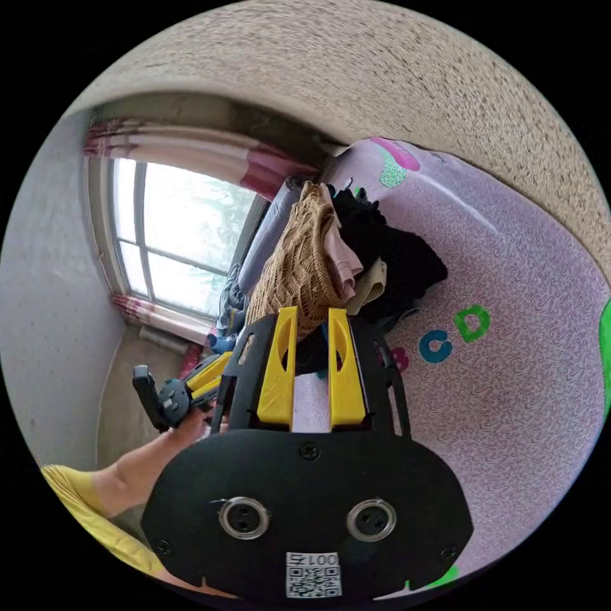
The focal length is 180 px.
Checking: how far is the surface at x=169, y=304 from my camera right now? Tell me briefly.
2.76m from the camera.
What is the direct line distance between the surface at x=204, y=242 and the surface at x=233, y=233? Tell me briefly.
Roughly 0.42m.
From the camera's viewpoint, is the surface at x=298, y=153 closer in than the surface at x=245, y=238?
Yes.
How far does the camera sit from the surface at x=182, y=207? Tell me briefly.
Looks like 1.57m.
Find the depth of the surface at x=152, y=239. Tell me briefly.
Looks like 1.78m.
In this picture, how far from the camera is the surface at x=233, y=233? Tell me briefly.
Looks like 1.91m.
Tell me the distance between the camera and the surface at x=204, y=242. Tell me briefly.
1.96m.
